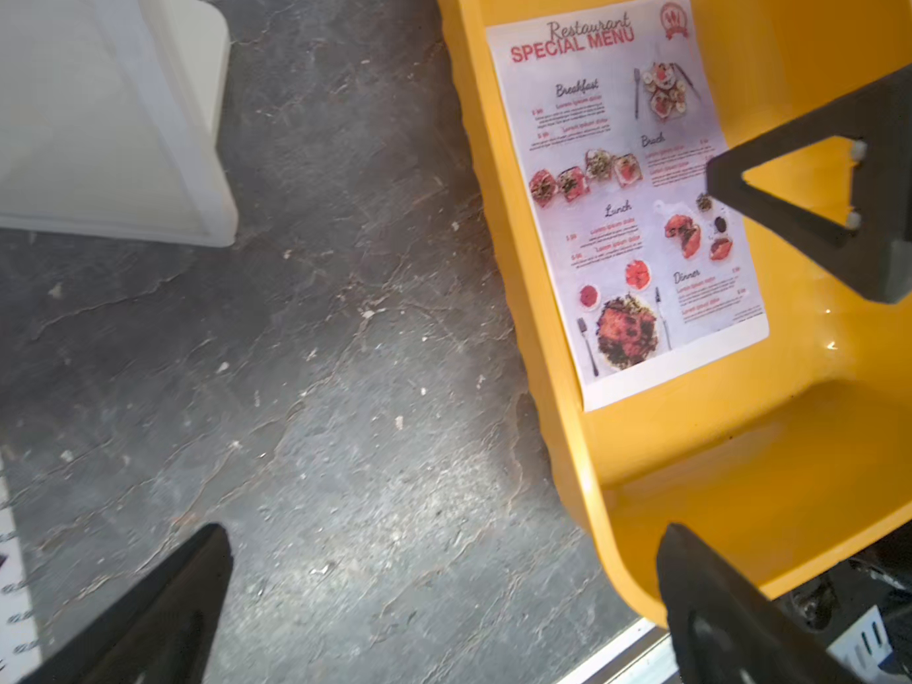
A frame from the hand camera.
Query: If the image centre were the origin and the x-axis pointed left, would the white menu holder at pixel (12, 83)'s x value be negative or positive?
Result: Positive
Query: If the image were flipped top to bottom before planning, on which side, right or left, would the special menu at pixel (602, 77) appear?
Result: Right
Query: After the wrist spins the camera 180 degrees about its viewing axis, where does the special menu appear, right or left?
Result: Left
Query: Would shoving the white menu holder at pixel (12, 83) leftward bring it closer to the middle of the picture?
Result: No
